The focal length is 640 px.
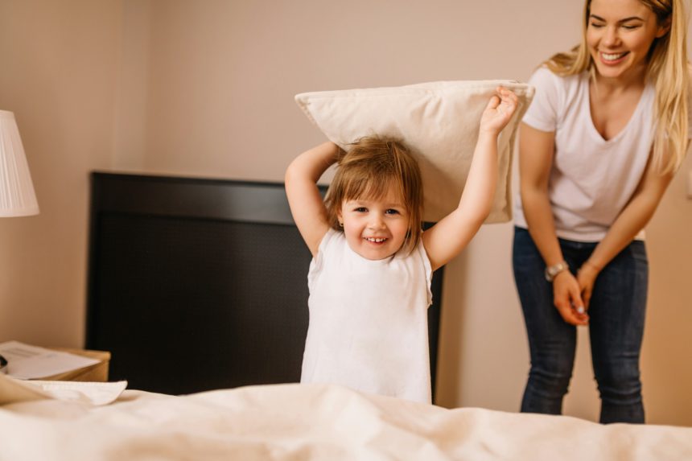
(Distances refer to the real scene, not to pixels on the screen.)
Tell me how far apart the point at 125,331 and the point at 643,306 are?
1.43 metres

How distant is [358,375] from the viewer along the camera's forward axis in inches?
45.6

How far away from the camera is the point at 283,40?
2053 mm

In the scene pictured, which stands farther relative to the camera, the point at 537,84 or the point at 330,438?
the point at 537,84

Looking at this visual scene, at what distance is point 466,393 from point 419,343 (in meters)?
1.00

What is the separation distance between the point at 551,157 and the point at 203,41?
1207 millimetres

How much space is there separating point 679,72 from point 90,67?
1.60 meters

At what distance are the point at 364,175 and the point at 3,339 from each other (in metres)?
1.17

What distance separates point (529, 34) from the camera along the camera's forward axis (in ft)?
6.31

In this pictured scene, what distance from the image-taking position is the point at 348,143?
1.24m

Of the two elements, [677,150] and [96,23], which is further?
[96,23]

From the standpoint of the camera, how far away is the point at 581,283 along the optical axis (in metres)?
1.48

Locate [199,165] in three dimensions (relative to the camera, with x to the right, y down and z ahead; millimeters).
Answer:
(-485, -215, 2123)

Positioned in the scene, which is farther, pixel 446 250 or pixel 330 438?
pixel 446 250

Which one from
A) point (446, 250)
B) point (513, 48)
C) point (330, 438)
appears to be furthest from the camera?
point (513, 48)

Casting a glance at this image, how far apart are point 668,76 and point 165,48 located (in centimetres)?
151

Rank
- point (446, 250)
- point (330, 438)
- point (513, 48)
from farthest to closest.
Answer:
point (513, 48) → point (446, 250) → point (330, 438)

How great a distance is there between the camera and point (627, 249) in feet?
4.91

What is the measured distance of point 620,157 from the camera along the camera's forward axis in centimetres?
143

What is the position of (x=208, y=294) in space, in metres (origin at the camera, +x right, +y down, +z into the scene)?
(-0.41, 0.19, 1.89)

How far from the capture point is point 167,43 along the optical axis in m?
2.11

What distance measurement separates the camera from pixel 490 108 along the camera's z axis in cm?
114

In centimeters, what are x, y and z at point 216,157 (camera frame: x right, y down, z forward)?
(-43, -24, 212)
